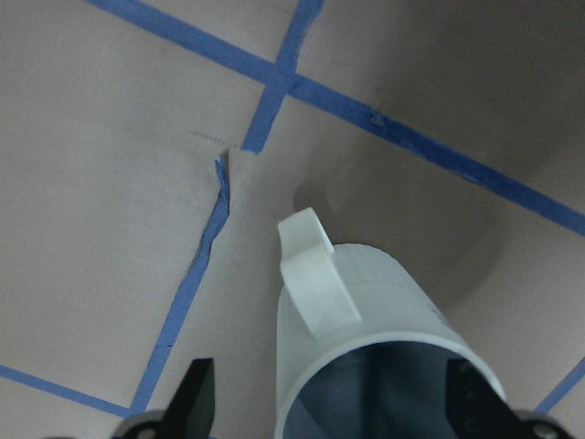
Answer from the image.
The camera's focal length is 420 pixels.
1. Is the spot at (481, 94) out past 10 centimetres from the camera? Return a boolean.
True
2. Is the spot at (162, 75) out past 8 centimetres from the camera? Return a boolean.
True
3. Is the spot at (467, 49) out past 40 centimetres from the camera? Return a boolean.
False
